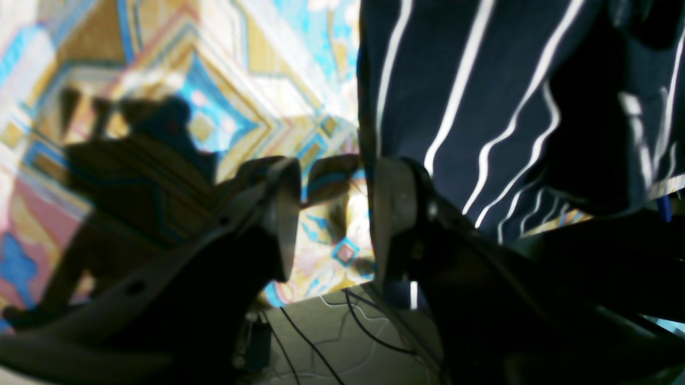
[INFO] estimated depth of the spot at <99, 153>: 104 mm
[INFO] distance from the spot at <99, 153> to the spot at <100, 254>: 42 mm
[INFO] distance from camera to the spot at <377, 15>: 117 mm
[INFO] depth reading for the spot at <193, 155>: 115 mm
[INFO] camera range to the spot at <77, 21>: 89 mm
[INFO] estimated depth of the spot at <100, 254>: 116 mm
[INFO] the spot at <236, 104> depth: 114 mm
